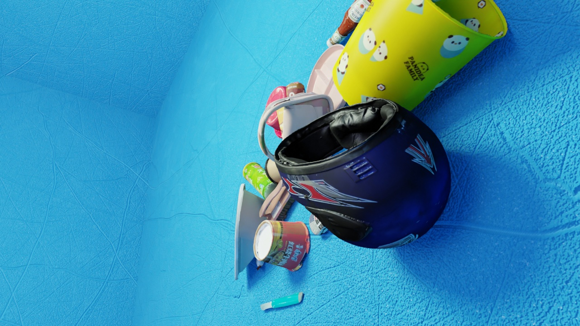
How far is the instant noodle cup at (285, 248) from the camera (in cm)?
112.6
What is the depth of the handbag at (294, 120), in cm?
105.1
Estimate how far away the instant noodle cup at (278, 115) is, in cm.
137.7
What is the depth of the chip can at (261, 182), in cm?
135.5
